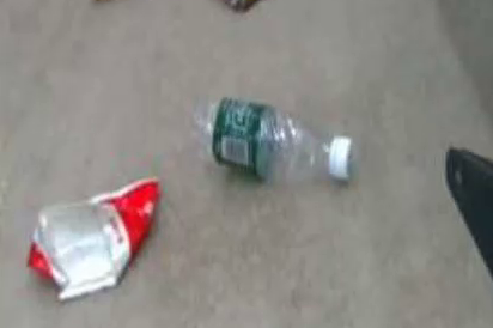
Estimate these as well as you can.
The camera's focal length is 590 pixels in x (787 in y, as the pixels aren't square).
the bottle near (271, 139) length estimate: 17.6 centimetres.
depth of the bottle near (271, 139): 64.2 centimetres.
